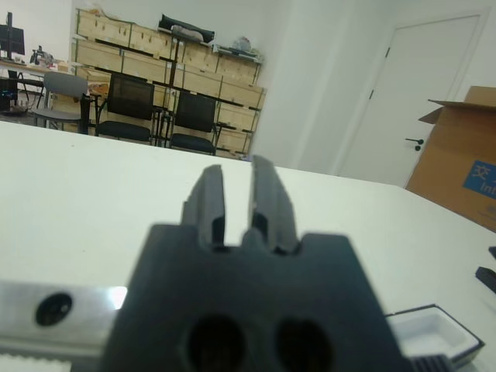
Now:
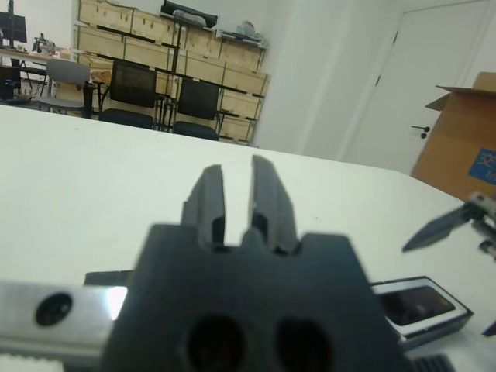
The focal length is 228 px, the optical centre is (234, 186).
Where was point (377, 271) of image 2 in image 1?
[384, 298]
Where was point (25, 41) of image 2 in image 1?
[22, 53]
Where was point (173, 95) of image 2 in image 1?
[171, 108]
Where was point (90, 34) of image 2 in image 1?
[88, 47]
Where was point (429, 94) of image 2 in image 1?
[422, 107]
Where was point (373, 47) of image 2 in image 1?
[366, 63]
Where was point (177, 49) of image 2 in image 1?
[174, 63]
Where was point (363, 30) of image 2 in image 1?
[355, 46]
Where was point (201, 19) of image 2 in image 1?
[199, 35]
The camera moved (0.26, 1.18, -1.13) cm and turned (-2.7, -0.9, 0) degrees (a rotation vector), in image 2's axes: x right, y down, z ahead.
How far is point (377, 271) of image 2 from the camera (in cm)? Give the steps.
Match in image 1: (384, 298)
Lens distortion: small
Corrected for the turn = (384, 298) rotated by (2.7, 0.9, 0) degrees = (386, 286)
Parallax in y = 286 - 271 = 15 px
Pixels from centre = 286 - 186 = 100 px
Depth = (focal length × move down - pixels from centre × move ahead) / parallax = (228 × 1.18 - 100 × (-1.13)) / 15 = (269.04 - (-113)) / 15 = 382.04 / 15 = 25.5 cm
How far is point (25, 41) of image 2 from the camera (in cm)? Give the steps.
Match in image 1: (22, 53)
Lens distortion: too large to triangulate
Depth ≈ 248.4 cm
